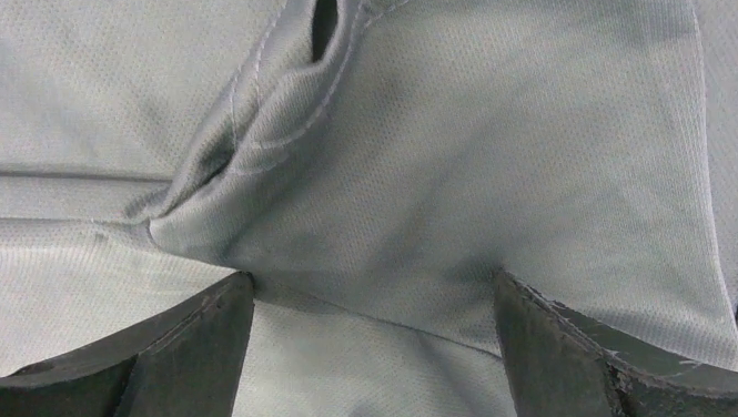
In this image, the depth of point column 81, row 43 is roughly 130 mm.
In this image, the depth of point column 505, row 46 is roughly 122 mm.
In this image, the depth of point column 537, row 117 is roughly 129 mm.
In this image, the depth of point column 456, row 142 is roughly 132 mm.
